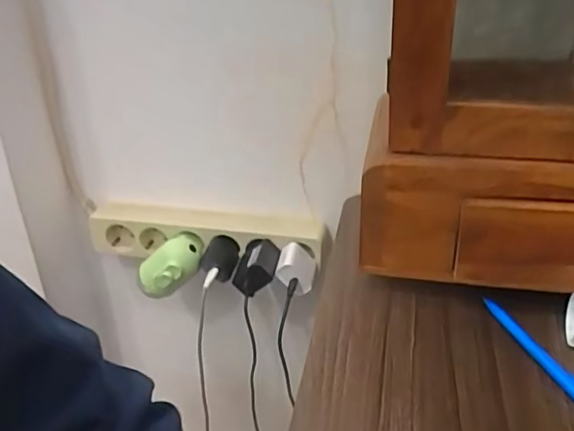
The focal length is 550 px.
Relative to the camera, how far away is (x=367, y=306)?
438mm

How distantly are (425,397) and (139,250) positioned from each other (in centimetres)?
45.0

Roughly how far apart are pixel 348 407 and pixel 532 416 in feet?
0.374

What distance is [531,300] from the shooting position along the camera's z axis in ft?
1.400

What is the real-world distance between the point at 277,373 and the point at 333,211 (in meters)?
0.267

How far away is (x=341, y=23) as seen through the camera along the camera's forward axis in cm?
54.3

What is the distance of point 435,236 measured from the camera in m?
0.422

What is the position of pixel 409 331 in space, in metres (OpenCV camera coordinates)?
(0.092, 0.087, 0.418)

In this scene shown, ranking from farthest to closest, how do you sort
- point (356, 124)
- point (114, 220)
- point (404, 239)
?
point (114, 220), point (356, 124), point (404, 239)

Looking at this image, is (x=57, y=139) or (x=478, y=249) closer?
(x=478, y=249)

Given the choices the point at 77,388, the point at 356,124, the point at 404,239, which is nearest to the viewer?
the point at 77,388

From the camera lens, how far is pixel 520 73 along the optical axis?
1.613 ft

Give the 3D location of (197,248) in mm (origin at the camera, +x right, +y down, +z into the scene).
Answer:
(-107, 40, 664)

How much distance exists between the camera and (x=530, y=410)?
34.8 centimetres

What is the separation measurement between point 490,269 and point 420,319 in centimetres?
6.5

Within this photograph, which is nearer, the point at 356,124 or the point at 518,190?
the point at 518,190

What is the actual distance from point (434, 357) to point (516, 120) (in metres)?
0.177

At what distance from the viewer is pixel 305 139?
59.3cm

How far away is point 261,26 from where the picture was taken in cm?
37.1

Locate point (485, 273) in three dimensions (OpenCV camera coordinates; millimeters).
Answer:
(149, 44, 416)

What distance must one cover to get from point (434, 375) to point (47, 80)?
54.9cm

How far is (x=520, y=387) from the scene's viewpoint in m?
0.364
